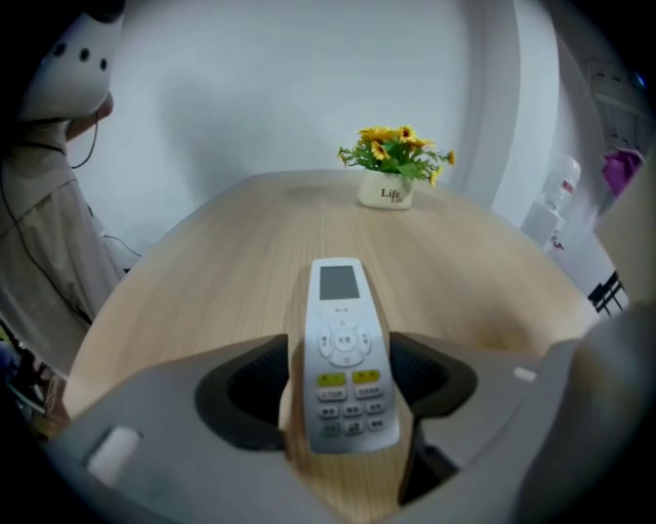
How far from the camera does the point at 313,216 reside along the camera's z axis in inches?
10.49

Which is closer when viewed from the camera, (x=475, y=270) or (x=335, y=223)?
(x=475, y=270)

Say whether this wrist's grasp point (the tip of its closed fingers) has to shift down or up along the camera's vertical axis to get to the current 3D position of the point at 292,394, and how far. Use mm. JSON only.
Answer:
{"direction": "down", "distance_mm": 39}

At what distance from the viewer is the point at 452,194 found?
0.46 m

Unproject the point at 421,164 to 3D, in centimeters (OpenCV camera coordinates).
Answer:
(17.4, -18.2, 24.4)

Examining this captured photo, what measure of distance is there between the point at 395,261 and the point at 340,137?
0.71 meters

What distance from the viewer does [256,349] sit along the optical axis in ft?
0.22

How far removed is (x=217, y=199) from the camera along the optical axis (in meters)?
0.40

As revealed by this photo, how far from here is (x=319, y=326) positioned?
9.3 cm

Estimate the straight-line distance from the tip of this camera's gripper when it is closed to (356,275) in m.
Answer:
0.04

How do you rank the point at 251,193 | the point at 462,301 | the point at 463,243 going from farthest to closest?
the point at 251,193
the point at 463,243
the point at 462,301

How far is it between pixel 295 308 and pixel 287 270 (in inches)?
1.94

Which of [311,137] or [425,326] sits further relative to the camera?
[311,137]

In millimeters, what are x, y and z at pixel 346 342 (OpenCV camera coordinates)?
(9, 49, 83)

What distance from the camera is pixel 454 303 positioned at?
4.90 inches

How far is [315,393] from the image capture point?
61mm

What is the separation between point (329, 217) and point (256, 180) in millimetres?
478

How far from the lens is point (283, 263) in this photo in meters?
0.17

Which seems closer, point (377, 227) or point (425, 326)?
point (425, 326)

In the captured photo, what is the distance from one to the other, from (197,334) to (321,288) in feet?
0.37

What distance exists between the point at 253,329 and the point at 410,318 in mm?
126

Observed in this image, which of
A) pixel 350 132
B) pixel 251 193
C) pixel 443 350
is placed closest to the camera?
pixel 443 350

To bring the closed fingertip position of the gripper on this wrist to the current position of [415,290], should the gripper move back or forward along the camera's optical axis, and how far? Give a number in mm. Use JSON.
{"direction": "forward", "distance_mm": 29}

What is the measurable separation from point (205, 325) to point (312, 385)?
0.11 metres

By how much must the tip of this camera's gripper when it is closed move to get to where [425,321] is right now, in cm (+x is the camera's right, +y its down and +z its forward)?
(7.2, -0.1, 0.2)

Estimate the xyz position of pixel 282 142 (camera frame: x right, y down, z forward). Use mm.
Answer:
(-223, -539, 598)

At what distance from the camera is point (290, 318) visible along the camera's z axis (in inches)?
4.60
